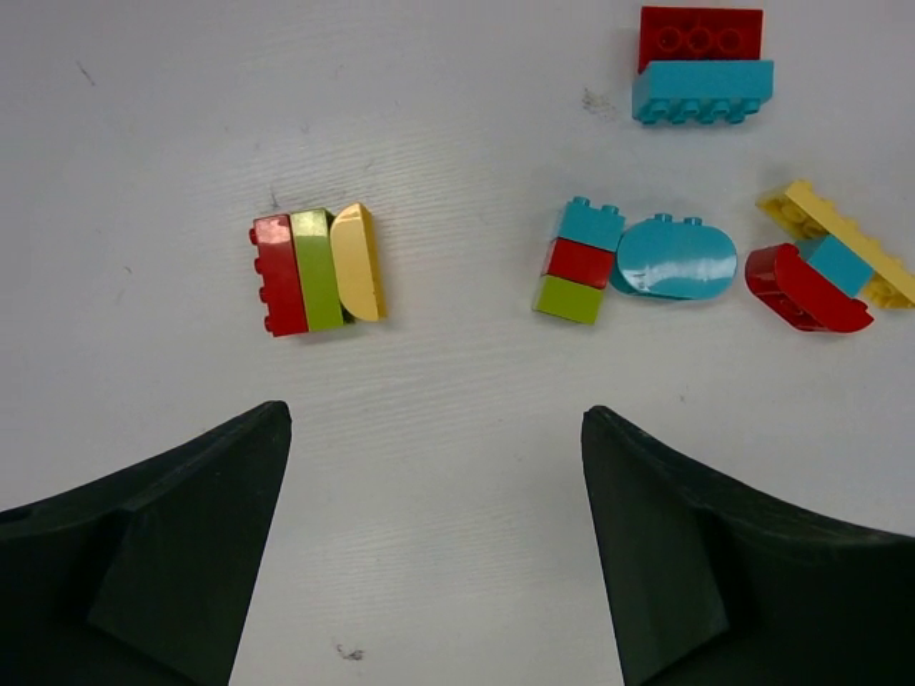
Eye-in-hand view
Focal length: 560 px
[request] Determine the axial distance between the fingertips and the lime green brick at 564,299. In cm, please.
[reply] 12.6 centimetres more.
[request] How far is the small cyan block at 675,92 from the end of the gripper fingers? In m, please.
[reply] 0.235 metres away.
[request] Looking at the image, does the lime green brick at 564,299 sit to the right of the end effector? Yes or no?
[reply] Yes
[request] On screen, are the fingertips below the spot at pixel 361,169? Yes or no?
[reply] Yes.
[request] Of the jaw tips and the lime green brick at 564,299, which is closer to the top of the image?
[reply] The lime green brick at 564,299 is nearer the top of the image than the jaw tips.
